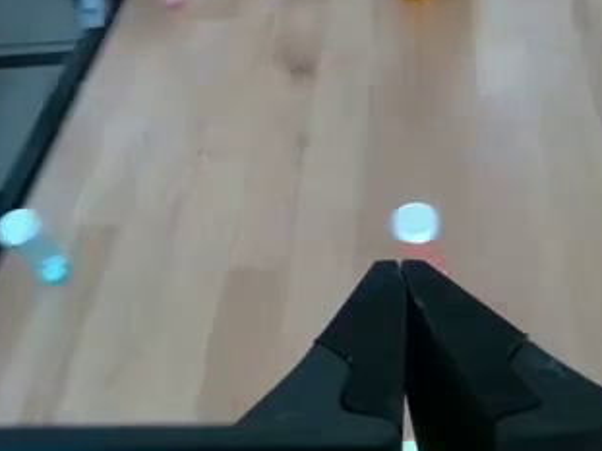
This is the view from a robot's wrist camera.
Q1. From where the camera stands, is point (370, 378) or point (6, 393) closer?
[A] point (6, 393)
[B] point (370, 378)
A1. B

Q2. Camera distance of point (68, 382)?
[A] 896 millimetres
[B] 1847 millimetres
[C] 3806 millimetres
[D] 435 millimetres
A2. D

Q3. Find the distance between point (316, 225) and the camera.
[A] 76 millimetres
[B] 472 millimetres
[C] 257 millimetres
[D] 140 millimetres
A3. B

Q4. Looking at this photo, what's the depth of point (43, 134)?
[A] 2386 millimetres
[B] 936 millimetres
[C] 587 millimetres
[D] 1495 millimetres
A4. C

